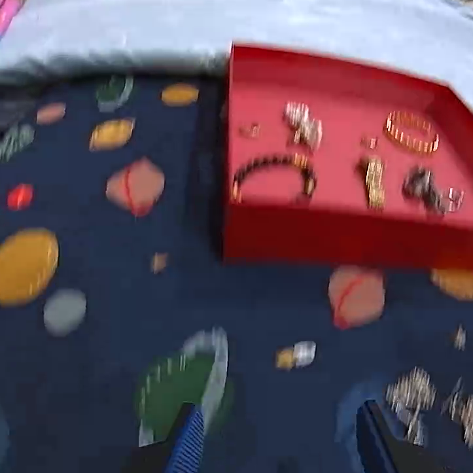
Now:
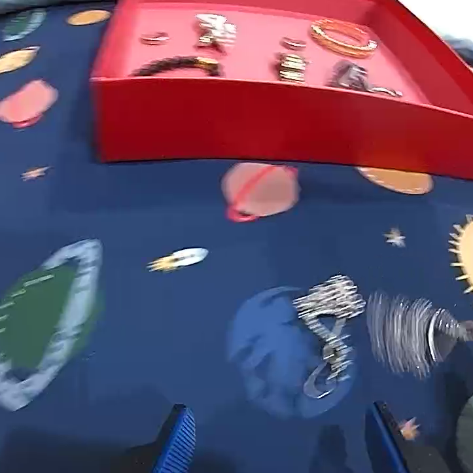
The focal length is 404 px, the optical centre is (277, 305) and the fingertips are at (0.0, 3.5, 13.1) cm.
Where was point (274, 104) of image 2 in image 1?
[368, 230]
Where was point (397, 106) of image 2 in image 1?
[465, 232]
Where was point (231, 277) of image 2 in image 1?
[336, 371]
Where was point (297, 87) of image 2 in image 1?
[386, 218]
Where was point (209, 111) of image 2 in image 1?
[320, 231]
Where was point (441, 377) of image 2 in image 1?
out of view
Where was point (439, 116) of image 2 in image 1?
out of view
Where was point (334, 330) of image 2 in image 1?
[415, 414]
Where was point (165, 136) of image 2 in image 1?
[280, 246]
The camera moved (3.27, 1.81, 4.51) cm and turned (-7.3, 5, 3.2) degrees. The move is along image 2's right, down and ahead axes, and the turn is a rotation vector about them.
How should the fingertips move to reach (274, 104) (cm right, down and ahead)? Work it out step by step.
In image 1: (368, 230)
Lens distortion: too large to triangulate
Depth: about 16.7 cm
Right of the camera: about -0.1 cm
Down from the camera: about -9.1 cm
Offset = (right, down, depth) - fingertips = (-0.1, -9.1, 16.7) - (0.0, 3.5, 13.1) = (-0.1, -12.6, 3.6) cm
Would the fingertips close on that exact spot? no
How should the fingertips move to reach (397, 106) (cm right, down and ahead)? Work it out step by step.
In image 1: (465, 232)
Lens distortion: too large to triangulate
Depth: about 17.7 cm
Right of the camera: about 6.0 cm
Down from the camera: about -9.9 cm
Offset = (right, down, depth) - fingertips = (6.0, -9.9, 17.7) - (0.0, 3.5, 13.1) = (6.0, -13.4, 4.6) cm
Would the fingertips close on that exact spot? no
